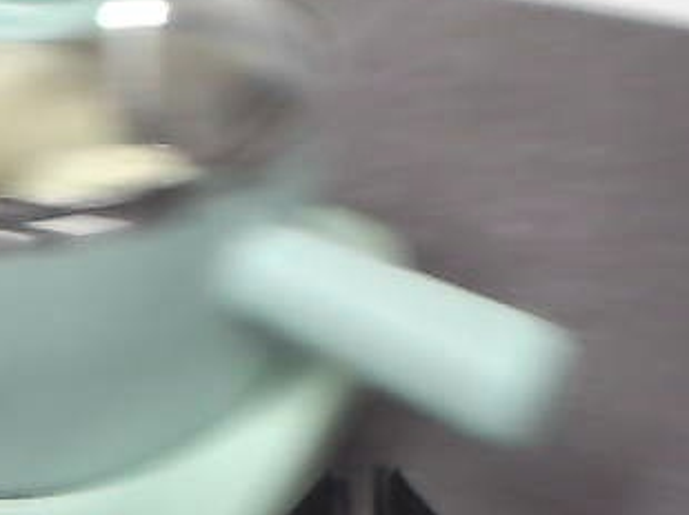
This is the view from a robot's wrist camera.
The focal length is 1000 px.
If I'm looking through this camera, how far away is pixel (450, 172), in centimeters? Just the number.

51.1

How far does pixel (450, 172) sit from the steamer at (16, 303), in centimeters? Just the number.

31.7

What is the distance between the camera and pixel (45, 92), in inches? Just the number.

12.0

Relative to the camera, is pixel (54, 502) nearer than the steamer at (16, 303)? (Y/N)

N

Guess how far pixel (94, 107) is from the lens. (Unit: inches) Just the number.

12.3

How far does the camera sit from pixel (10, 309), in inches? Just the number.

8.9

